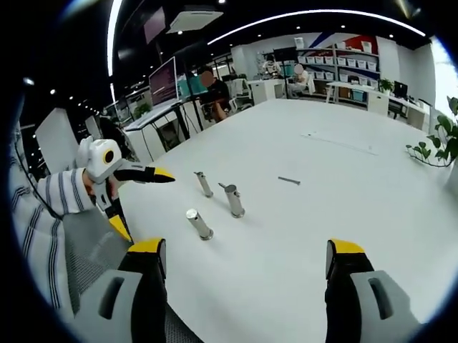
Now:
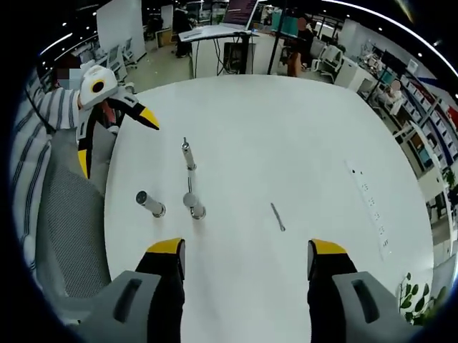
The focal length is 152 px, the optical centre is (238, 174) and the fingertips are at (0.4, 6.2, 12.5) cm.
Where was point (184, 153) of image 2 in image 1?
[200, 181]
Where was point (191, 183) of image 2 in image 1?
[217, 203]
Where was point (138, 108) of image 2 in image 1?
[149, 170]
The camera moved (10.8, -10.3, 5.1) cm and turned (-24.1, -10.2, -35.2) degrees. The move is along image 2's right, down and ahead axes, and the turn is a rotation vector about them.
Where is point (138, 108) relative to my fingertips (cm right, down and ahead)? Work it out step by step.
In image 1: (149, 170)
Lens distortion: too large to triangulate
Depth ≈ 20.7 cm
Right of the camera ≈ -17.9 cm
Down from the camera ≈ -11.9 cm
Offset = (right, down, depth) - fingertips = (-17.9, -11.9, 20.7) - (0.4, 6.2, 12.5) = (-18.3, -18.1, 8.2) cm
Is that point where the fingertips would close? no
